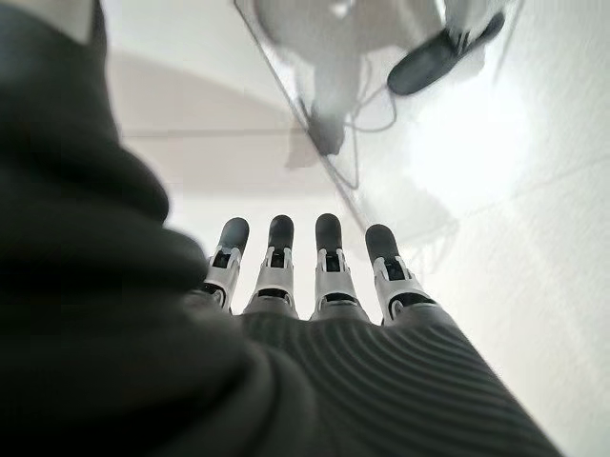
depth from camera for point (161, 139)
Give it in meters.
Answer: 0.216 meters
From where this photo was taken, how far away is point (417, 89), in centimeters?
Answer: 47.0 centimeters
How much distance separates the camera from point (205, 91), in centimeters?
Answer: 29.3 centimeters
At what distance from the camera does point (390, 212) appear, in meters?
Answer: 0.549 meters
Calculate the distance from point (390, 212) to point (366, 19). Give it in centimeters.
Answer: 34.0 centimeters
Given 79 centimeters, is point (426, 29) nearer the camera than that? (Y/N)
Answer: Y
